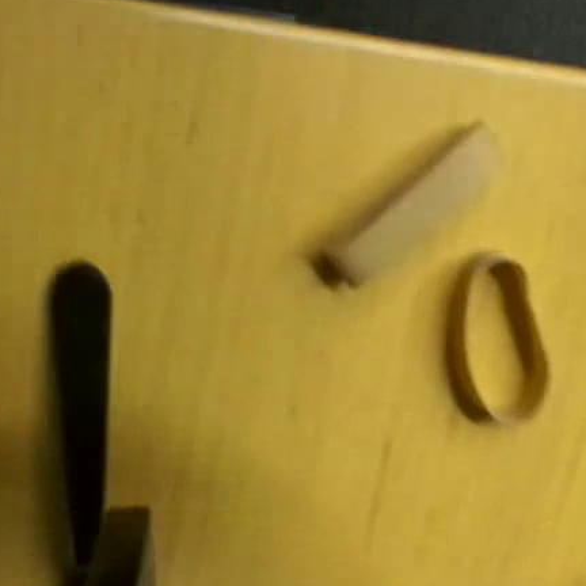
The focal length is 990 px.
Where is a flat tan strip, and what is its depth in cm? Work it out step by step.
Location: (422, 206)
Endpoints: (327, 284), (494, 145)
Size in the image = sqrt((494 - 327)^2 + (284 - 145)^2) = 217 px
Real size: about 6.0 cm
Distance from the camera = focal length * real size / size in the image = 990 * 6.0 / 217 = 27.4 cm
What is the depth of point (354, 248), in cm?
27.8
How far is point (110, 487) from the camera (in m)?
0.30
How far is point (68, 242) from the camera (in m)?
0.28
